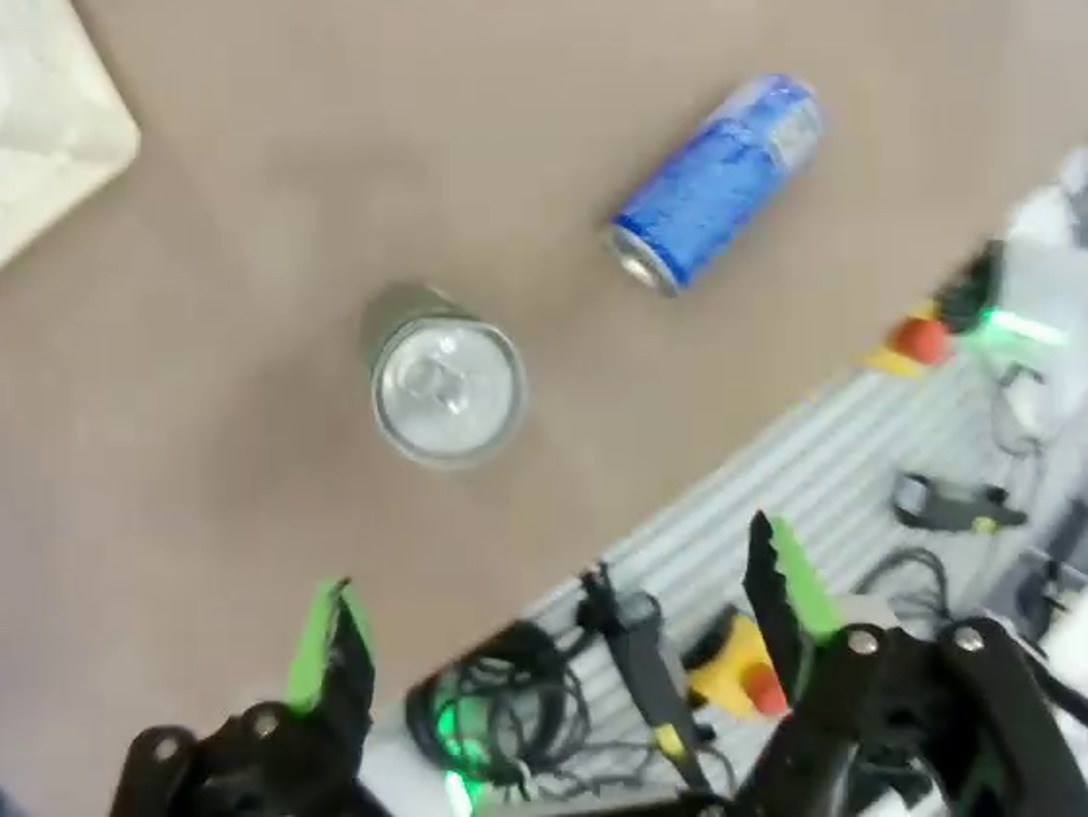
Q: gripper aperture needed for the blue can (centimeters)?
A: 5.0 centimeters
Q: nearer the camera? the white basket or the blue can
A: the white basket
Q: Give me the direct distance from the white basket at (31, 130) to the blue can at (686, 215). [centimeters]
A: 28.4 centimeters
